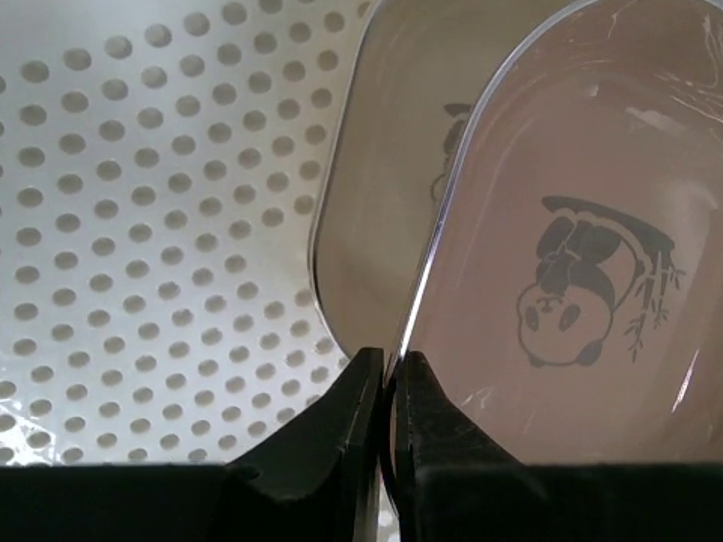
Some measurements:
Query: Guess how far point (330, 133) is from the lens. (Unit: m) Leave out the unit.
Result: 0.206
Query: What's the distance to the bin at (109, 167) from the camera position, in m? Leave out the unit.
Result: 0.190
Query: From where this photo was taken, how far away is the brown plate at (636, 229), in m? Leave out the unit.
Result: 0.167
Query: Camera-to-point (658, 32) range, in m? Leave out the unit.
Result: 0.150
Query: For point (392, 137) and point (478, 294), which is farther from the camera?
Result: point (392, 137)
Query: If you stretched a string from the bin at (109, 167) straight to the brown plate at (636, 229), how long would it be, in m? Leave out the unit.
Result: 0.161
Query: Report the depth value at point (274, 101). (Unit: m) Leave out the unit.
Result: 0.198
